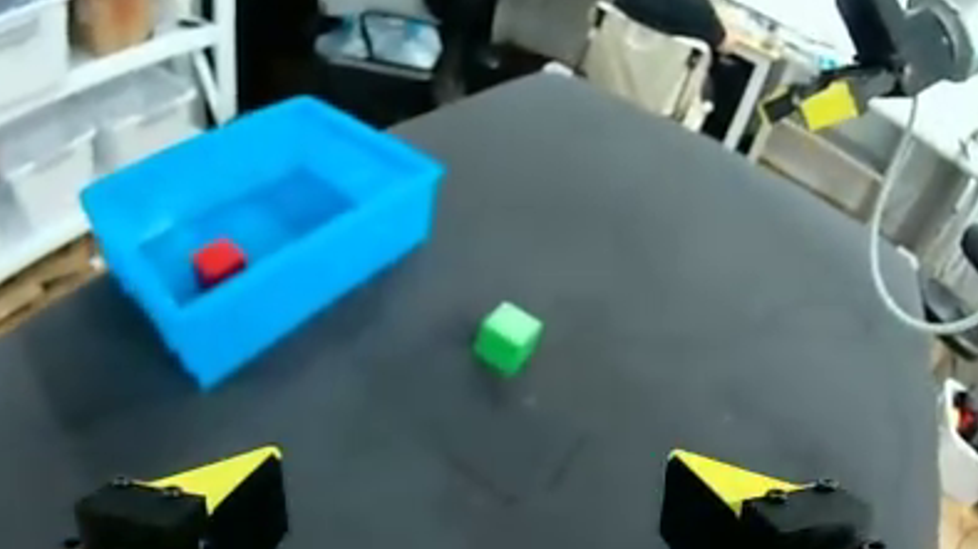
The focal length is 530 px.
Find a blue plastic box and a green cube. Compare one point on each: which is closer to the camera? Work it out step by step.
Blue plastic box: at (321, 197), depth ~ 45.1 cm
Green cube: at (510, 334), depth ~ 33.2 cm
Compare the depths: 33.2 < 45.1
Answer: green cube
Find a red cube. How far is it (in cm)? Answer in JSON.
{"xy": [217, 259], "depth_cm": 32.9}
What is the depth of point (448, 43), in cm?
134.7
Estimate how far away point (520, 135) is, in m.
0.621
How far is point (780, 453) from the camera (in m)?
0.322
